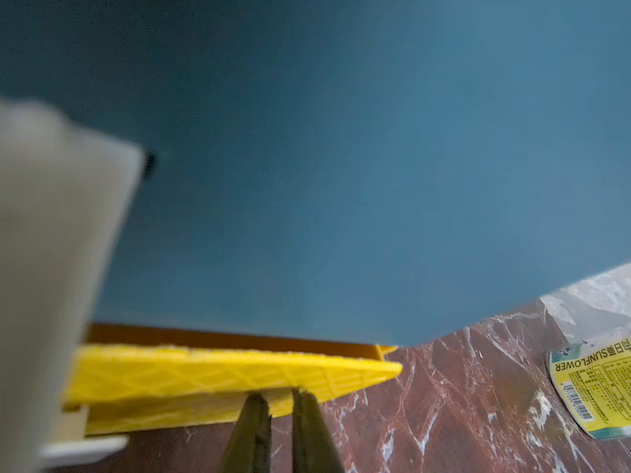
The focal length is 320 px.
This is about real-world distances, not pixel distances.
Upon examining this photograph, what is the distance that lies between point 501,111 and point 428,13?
0.052 ft

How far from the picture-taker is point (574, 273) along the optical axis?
0.084 meters

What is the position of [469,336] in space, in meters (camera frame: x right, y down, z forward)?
(0.131, 0.081, 0.298)

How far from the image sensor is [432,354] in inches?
9.82

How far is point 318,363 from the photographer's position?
0.279 ft

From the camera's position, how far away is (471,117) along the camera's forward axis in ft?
0.140

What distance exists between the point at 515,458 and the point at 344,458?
0.164 m

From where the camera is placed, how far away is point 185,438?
0.117 m

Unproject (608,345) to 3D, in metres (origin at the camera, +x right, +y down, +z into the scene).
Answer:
(0.275, 0.096, 0.342)

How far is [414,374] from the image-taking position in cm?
22.5

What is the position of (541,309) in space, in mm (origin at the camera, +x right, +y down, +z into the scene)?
(293, 89, 462)

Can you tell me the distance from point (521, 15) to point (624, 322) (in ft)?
1.979

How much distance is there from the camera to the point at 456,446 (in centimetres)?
21.5

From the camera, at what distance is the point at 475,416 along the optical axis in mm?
245

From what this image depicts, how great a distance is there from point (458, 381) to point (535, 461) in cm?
8.3

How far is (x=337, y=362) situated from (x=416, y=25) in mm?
77

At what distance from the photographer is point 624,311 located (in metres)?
0.482

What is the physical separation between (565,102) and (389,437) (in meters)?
0.183
